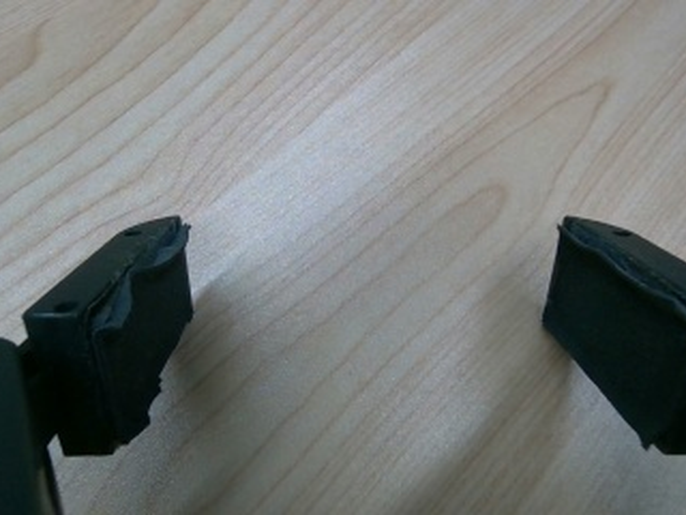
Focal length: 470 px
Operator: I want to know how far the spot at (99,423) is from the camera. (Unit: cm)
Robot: approx. 6.4 centimeters
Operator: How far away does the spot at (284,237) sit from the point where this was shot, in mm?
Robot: approx. 108 millimeters
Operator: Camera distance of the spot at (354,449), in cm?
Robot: approx. 9.1 centimeters
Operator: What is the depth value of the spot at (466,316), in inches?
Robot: approx. 4.0 inches
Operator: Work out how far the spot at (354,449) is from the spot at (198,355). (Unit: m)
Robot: approx. 0.038 meters
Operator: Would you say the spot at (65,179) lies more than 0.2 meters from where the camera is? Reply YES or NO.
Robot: NO
